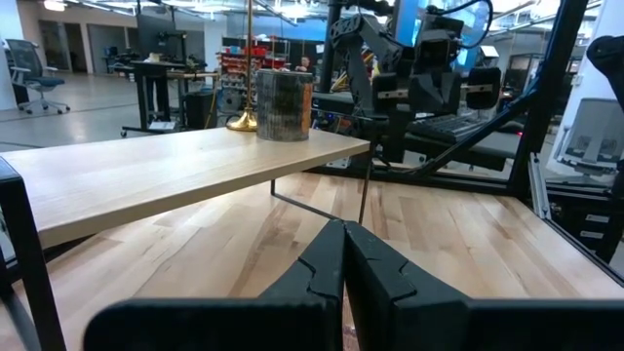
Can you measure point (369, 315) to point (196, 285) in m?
Around 0.300 m

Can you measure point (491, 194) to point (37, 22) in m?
Around 4.819 m

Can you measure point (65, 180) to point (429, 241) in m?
Around 0.407 m

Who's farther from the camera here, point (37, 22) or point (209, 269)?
Point (37, 22)

